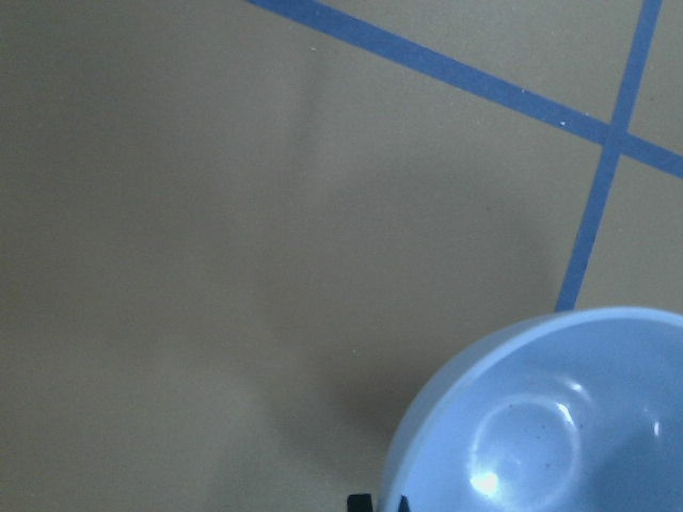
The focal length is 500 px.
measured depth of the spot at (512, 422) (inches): 7.7
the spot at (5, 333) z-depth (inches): 6.7
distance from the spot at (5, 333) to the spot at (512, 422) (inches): 7.4
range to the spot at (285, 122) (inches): 7.3
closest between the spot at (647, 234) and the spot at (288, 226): spot at (288, 226)
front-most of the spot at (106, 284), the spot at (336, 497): spot at (106, 284)
